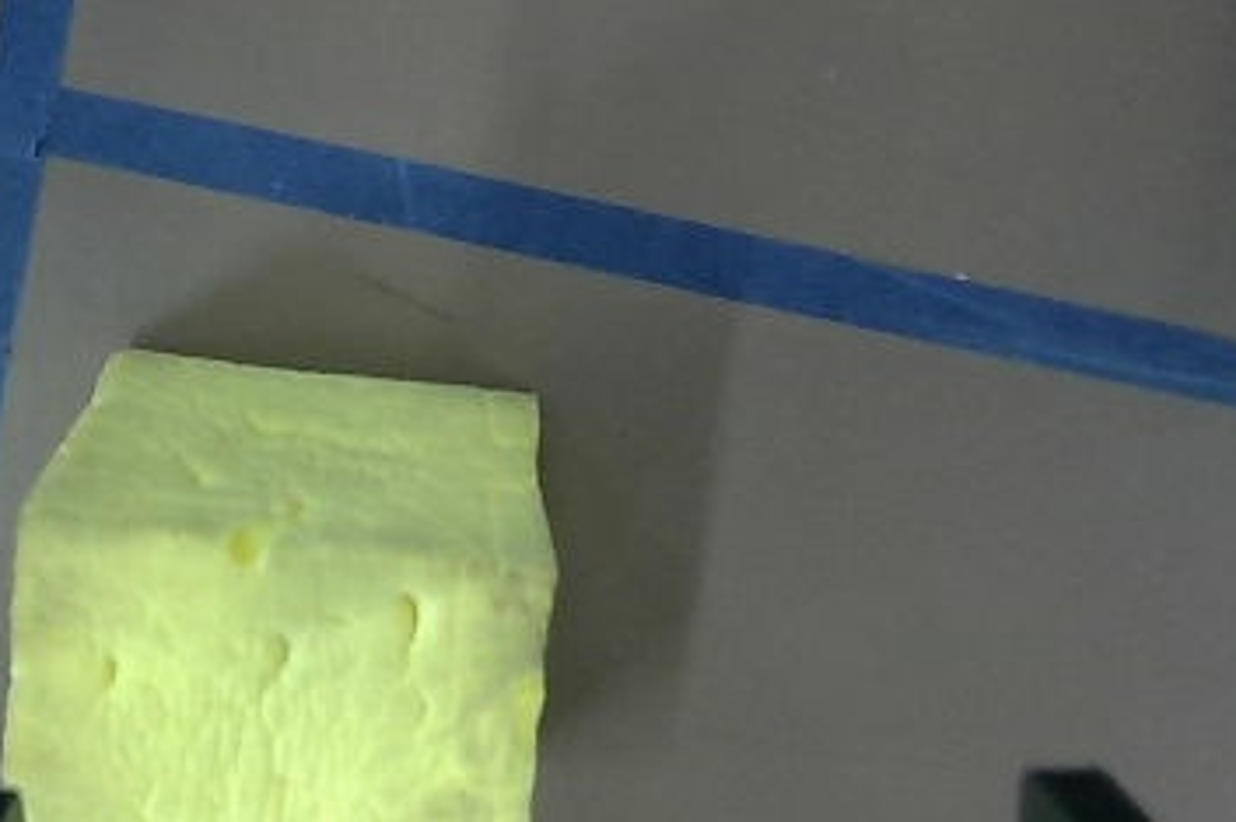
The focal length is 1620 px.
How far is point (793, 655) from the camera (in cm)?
24.0
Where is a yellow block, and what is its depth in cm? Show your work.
Position in the image: (285, 778)
Edge pixels: (13, 663), (539, 718)
Apparent size = √((539 - 13)² + (718 - 663)²) = 529 px
Physical size ≈ 5.9 cm
Depth = focal length · physical size / apparent size = 1620 · 5.9 / 529 = 18.1 cm
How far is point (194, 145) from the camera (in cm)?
22.7
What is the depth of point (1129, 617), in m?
0.238
